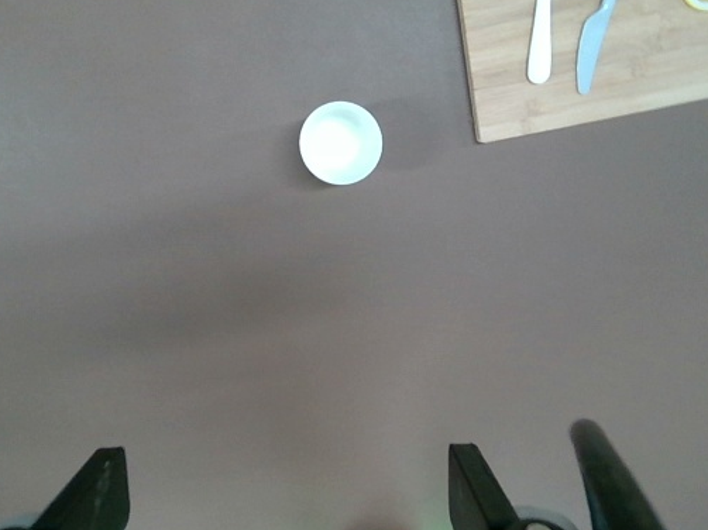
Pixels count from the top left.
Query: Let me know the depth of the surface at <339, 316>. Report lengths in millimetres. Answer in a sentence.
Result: The surface at <339, 316> sits 637 millimetres from the camera.
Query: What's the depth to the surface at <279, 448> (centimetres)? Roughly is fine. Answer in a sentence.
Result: The estimated depth of the surface at <279, 448> from the camera is 68 centimetres.
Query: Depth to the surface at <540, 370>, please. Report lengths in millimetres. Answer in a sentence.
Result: The camera sees the surface at <540, 370> at a depth of 667 millimetres.
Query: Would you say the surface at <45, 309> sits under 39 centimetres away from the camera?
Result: No
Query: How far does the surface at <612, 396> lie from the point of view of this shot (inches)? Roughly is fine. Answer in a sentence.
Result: From the viewpoint of this photo, the surface at <612, 396> is 27 inches away.
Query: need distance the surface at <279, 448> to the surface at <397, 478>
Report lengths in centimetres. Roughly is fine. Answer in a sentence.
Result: Measured in 3D, the distance from the surface at <279, 448> to the surface at <397, 478> is 15 centimetres.
